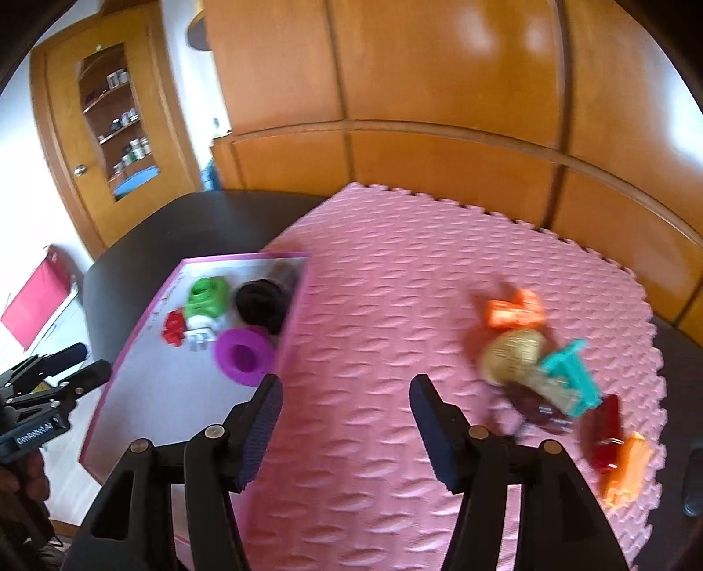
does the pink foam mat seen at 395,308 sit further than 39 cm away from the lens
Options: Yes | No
No
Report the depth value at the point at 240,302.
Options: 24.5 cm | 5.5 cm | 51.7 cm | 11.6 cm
24.5 cm
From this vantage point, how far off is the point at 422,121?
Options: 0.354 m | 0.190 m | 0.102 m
0.354 m
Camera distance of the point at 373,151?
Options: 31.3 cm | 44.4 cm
44.4 cm
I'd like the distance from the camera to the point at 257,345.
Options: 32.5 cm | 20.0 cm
20.0 cm
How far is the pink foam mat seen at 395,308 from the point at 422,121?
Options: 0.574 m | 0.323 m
0.323 m
